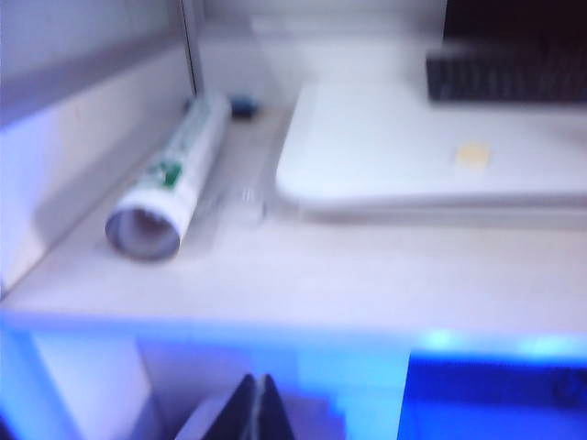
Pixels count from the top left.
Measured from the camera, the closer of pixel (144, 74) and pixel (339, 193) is pixel (339, 193).
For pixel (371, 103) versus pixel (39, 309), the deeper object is pixel (371, 103).
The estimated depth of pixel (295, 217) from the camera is 47.9cm.
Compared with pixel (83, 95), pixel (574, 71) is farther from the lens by 16.7cm.
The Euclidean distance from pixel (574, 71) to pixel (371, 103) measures 31.9cm.
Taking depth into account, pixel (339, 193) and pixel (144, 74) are 40.3cm apart.
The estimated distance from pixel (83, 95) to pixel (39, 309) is 25.7cm.
